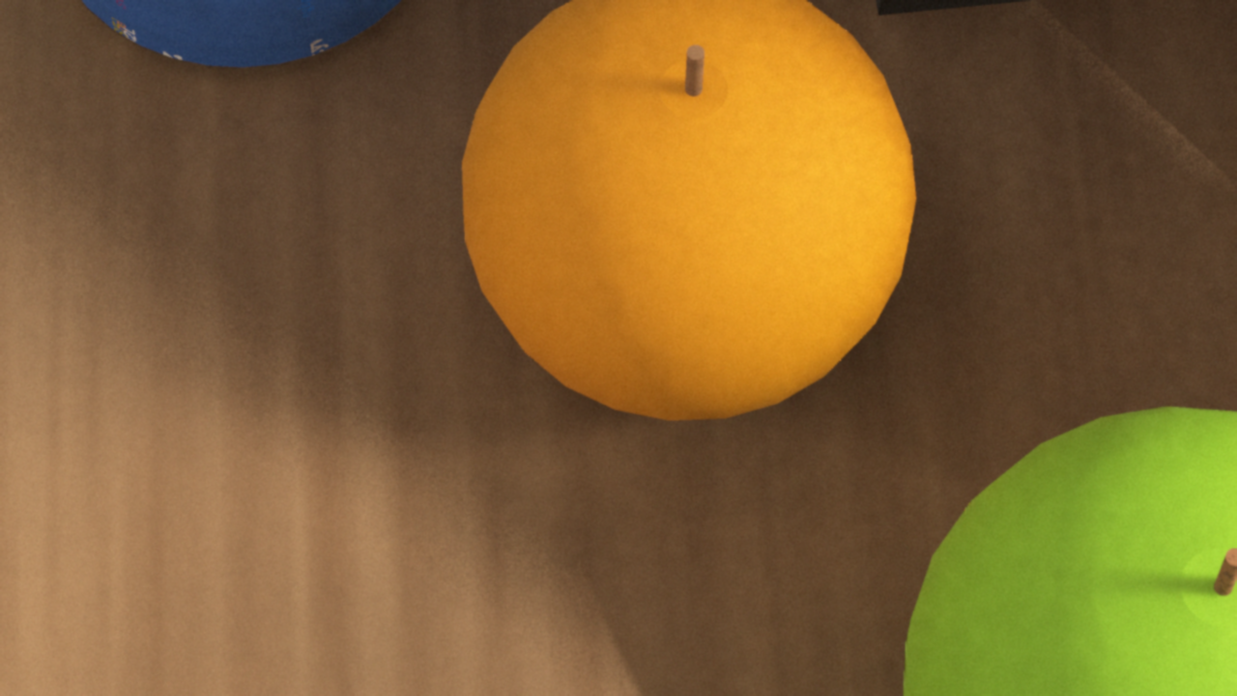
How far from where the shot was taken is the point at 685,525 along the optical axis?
22.68 inches

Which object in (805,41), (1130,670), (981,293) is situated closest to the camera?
(1130,670)

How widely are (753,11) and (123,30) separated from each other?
0.115 metres

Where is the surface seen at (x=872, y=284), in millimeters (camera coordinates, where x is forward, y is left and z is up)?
(550, -37, 9)

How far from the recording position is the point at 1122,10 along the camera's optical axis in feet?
2.026

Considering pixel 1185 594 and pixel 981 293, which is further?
pixel 981 293

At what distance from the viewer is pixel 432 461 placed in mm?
580

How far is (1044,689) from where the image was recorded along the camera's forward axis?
1.627 feet

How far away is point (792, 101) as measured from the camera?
0.539 m

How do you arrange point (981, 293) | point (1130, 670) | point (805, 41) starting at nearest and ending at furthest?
point (1130, 670), point (805, 41), point (981, 293)

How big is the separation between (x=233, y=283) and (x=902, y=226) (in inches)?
4.33

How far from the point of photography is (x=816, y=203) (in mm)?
538

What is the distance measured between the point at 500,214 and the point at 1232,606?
0.405 feet

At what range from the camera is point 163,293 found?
59.3 cm

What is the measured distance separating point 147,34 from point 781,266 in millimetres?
124

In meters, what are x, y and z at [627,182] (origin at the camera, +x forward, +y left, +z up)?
(0.534, -0.001, 0.023)

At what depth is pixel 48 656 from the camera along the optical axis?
566 mm

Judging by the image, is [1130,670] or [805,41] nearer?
[1130,670]

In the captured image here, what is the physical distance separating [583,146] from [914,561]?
3.43 inches

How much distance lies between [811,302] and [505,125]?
0.169 ft

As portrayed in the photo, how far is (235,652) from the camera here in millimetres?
566

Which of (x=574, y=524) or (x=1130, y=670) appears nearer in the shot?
(x=1130, y=670)

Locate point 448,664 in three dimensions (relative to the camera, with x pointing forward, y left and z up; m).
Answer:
(0.566, 0.025, -0.047)
